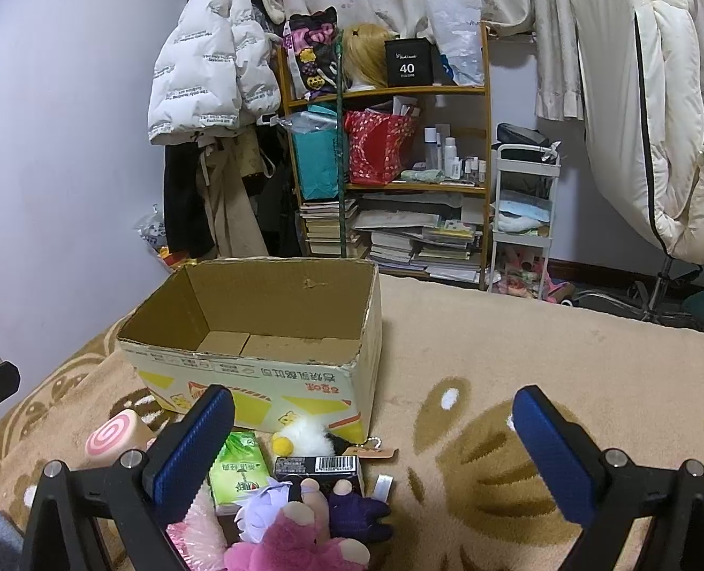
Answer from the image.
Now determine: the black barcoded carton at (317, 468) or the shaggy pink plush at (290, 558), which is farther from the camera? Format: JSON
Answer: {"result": "black barcoded carton"}
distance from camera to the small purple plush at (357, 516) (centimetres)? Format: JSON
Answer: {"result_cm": 19.4}
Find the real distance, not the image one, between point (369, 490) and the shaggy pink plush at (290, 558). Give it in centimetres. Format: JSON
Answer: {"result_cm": 11.2}
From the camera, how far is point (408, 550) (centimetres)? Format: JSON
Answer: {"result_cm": 18.7}
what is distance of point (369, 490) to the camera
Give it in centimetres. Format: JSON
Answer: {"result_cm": 23.9}
